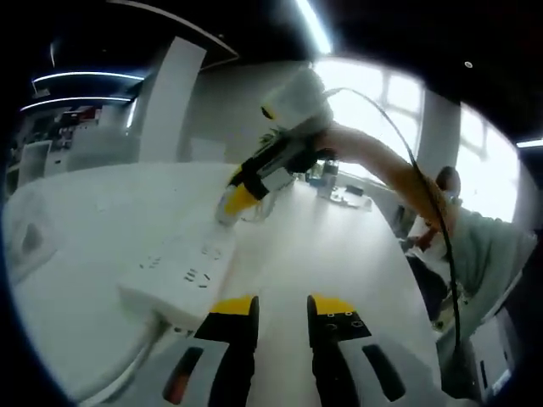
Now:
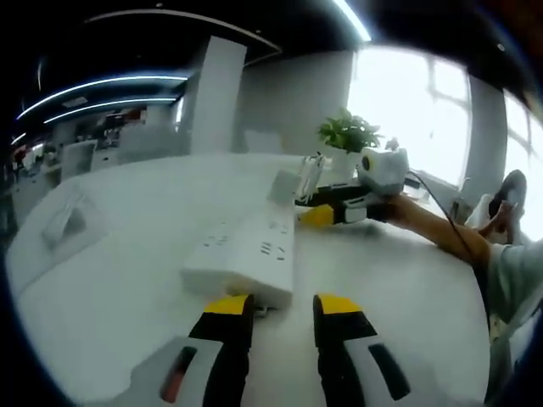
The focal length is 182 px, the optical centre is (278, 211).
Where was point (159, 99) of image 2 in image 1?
[114, 99]
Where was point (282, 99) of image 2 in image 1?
[233, 107]
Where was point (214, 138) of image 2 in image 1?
[161, 144]
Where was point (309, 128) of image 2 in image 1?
[254, 138]
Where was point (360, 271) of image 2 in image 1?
[298, 284]
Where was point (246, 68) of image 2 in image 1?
[202, 72]
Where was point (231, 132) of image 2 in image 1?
[178, 139]
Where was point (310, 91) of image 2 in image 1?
[260, 100]
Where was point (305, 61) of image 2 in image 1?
[261, 70]
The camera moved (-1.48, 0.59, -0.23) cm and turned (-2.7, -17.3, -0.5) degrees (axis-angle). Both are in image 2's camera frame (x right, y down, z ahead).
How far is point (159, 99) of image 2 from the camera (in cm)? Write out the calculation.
Match in image 1: (114, 99)
Lens distortion: too large to triangulate
Depth ≈ 265.7 cm
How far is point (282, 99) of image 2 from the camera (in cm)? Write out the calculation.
Match in image 1: (233, 107)
Lens distortion: too large to triangulate
Depth ≈ 229.6 cm
